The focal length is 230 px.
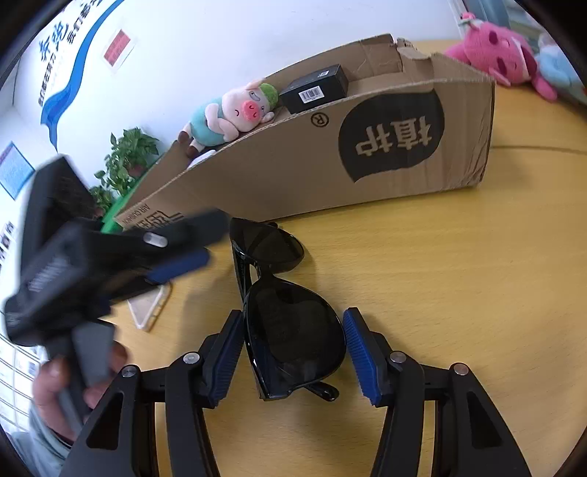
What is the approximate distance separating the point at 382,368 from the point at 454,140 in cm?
13.1

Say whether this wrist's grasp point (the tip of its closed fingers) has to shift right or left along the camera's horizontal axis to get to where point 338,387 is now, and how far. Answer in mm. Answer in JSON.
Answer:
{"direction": "right", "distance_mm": 24}

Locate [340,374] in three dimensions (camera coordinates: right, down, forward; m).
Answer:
(0.026, 0.067, 0.113)

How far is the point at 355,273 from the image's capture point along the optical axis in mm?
143

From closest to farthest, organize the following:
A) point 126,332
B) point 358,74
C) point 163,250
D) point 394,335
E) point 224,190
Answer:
point 163,250
point 394,335
point 224,190
point 126,332
point 358,74

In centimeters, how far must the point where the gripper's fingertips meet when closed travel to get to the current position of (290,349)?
2.9

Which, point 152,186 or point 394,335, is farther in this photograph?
point 152,186

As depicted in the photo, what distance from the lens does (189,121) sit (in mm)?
352

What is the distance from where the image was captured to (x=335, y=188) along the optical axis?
0.504ft

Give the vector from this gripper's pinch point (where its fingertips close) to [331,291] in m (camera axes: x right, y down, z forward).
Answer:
(0.024, -0.012, 0.015)

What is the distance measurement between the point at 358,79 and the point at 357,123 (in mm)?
343

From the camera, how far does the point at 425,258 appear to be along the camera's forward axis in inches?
4.84

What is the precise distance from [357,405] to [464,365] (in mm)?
62

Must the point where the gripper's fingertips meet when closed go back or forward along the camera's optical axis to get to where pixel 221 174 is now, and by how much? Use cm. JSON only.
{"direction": "forward", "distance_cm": 2.6}

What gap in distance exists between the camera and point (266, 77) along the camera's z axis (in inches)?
13.82

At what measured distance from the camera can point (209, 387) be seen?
0.064m

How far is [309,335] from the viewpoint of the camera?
0.107 meters

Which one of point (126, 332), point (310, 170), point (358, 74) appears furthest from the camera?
point (358, 74)

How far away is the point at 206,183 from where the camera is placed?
16.6 centimetres

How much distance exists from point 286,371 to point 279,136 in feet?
0.415

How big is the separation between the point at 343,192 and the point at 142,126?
57.04 inches

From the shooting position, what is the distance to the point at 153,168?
0.324 metres

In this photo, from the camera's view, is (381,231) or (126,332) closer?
(381,231)

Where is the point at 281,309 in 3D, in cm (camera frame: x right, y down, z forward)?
(-0.6, 2.8, 11.5)

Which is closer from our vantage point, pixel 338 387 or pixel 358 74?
pixel 338 387

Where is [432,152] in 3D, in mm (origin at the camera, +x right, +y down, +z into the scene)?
(86, -63, 109)

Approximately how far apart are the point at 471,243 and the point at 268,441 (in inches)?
7.04
